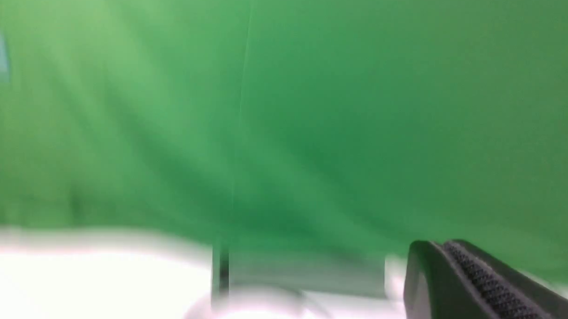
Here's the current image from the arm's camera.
**Question:** Checking: how far is the point at <64, 64> from my camera right now? No need to be exact.
**Answer:** 0.60 meters

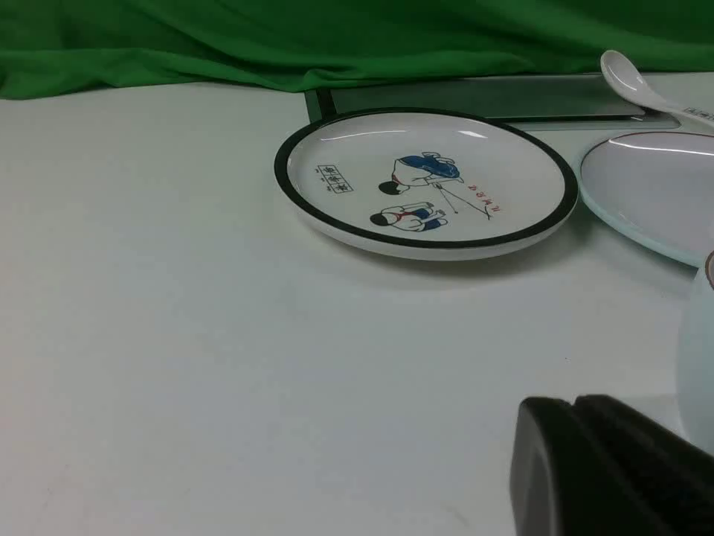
**Question:** Checking: how far is the point at <201, 457> from my camera right now? No need to be exact.
**Answer:** 0.27 meters

